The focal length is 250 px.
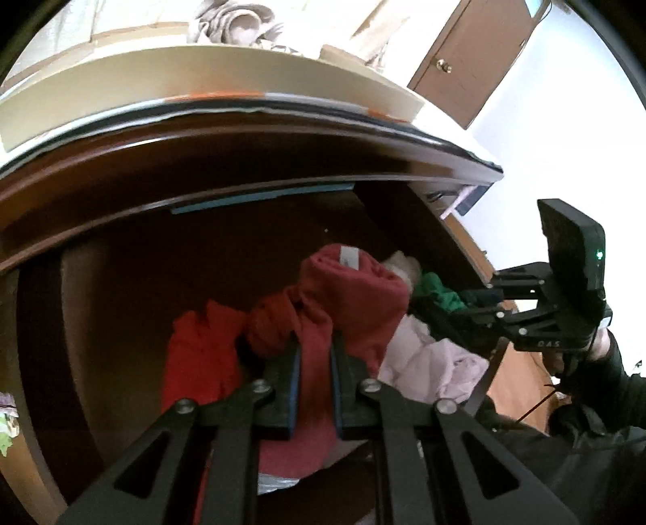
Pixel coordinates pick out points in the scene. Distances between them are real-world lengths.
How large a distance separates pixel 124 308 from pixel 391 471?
217 millimetres

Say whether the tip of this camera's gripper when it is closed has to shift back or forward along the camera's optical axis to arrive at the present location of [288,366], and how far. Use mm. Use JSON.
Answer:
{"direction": "back", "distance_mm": 38}

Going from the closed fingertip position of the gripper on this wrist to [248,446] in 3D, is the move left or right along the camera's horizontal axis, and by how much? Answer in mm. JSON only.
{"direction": "left", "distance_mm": 18}

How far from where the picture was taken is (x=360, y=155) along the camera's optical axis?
16.1 cm

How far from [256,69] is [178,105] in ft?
0.138

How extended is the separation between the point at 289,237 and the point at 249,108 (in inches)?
7.00

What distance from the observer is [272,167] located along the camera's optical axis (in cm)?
13.5

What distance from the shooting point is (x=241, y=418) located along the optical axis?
0.063m

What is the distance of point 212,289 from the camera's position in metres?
0.206

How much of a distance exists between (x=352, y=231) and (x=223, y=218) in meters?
0.161

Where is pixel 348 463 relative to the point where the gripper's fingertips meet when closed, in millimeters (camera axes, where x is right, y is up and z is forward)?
(23, -99, 8)

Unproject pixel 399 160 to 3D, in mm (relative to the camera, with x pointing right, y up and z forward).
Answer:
(73, 101, 191)

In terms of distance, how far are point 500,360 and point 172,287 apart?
301 millimetres

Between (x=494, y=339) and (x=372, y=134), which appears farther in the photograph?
(x=494, y=339)

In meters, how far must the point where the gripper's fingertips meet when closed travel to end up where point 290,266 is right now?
0.131

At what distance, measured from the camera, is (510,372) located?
3.798 ft

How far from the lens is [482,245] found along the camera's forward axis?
1599mm

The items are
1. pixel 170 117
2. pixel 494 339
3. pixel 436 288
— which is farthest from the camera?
pixel 436 288

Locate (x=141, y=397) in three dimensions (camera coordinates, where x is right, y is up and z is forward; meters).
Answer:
(-0.133, -0.092, 0.136)

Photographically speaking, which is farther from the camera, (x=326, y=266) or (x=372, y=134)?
(x=372, y=134)

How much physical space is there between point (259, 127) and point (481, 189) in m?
0.640

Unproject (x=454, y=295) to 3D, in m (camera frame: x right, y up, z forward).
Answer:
(0.130, -0.018, 0.206)

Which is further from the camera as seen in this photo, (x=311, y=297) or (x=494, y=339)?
(x=494, y=339)

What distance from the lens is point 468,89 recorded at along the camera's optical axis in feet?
3.015

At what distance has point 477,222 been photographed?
157.6cm

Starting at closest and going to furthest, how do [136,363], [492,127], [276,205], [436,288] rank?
[136,363]
[436,288]
[276,205]
[492,127]

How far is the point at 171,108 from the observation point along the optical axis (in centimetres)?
7.4
